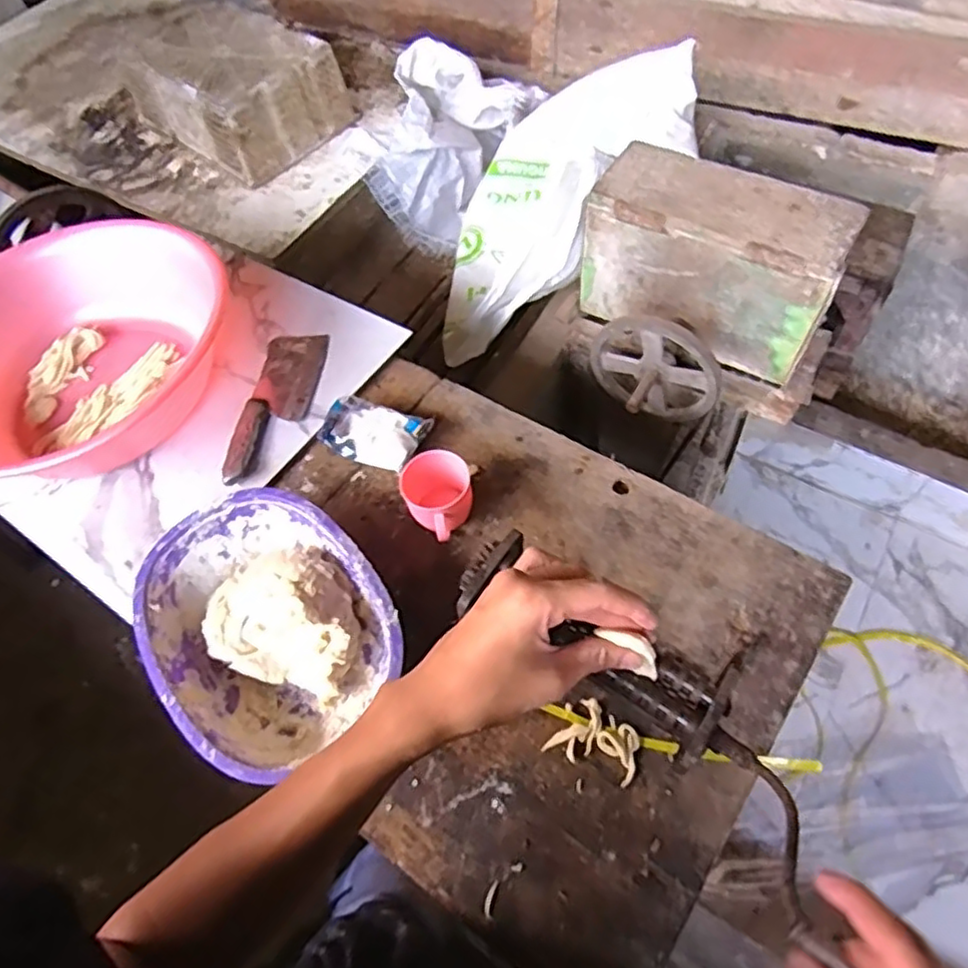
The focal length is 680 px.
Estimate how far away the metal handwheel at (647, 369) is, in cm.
101.4
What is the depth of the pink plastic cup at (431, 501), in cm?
74.7
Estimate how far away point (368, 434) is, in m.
0.807
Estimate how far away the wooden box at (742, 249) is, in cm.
101.3
